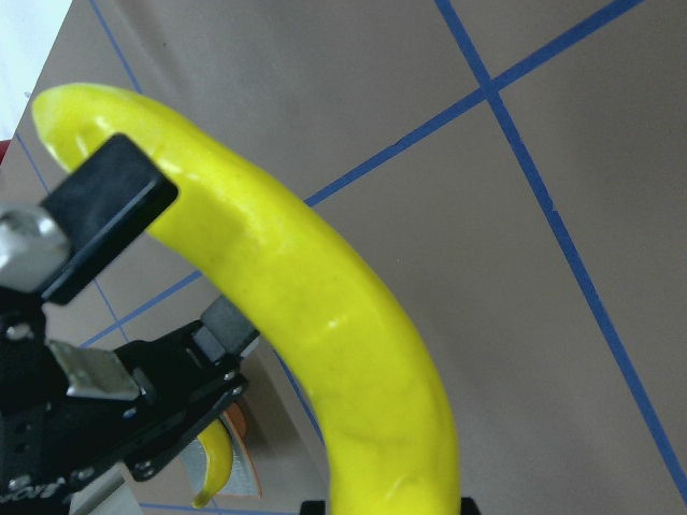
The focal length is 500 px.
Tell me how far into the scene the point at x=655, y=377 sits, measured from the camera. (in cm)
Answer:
37.5 centimeters.
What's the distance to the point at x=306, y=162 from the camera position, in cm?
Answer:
51.1 centimeters.
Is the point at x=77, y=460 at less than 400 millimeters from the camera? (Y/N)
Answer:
Y.
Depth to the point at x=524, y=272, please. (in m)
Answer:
0.411 meters.
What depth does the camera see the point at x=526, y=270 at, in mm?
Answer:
409 millimeters.
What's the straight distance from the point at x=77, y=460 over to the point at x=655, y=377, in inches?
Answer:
15.2 inches.
